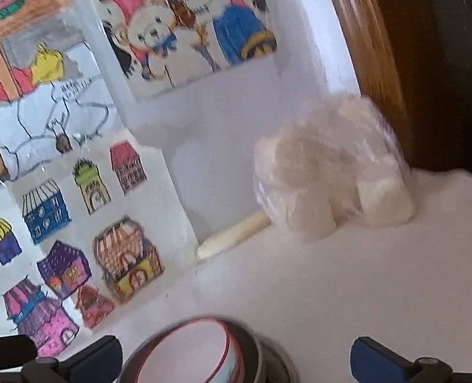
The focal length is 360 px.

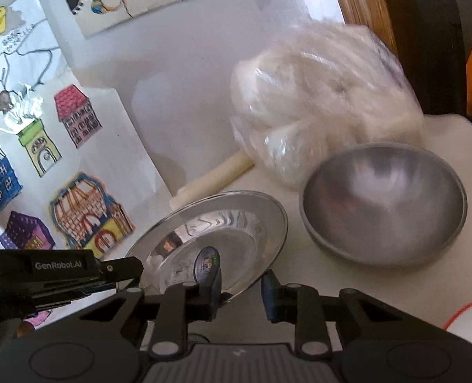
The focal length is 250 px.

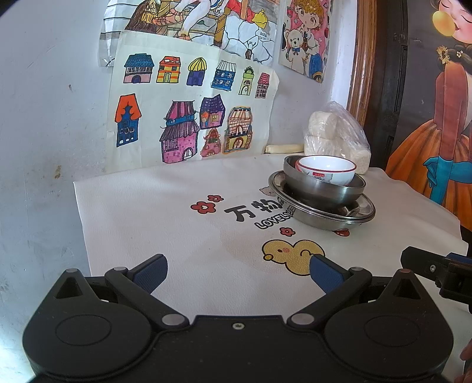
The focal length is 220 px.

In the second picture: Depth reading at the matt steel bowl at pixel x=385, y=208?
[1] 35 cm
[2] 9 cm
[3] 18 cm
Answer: 3
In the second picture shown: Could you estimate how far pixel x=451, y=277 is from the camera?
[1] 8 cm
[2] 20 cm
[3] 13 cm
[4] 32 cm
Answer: 3
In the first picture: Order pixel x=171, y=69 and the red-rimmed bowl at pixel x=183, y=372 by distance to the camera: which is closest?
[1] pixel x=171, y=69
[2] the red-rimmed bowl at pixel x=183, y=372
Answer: 2
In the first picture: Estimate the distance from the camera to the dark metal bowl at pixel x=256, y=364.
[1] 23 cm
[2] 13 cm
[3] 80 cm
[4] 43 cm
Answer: 1
